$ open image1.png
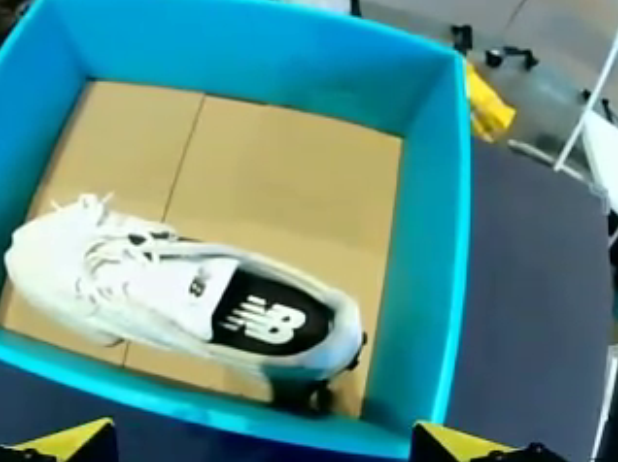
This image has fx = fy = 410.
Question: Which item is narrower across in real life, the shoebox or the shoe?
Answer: The shoe

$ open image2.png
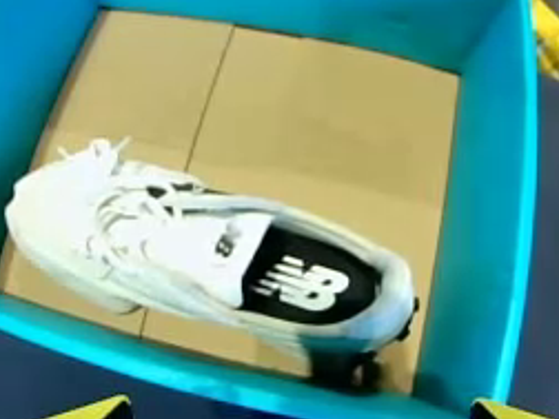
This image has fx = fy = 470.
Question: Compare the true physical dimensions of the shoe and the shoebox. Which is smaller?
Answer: The shoe

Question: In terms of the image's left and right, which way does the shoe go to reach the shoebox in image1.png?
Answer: Right

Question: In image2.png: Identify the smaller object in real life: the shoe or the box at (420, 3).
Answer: The shoe

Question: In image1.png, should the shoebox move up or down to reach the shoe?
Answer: Down

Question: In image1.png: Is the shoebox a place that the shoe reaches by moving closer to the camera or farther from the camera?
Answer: Farther

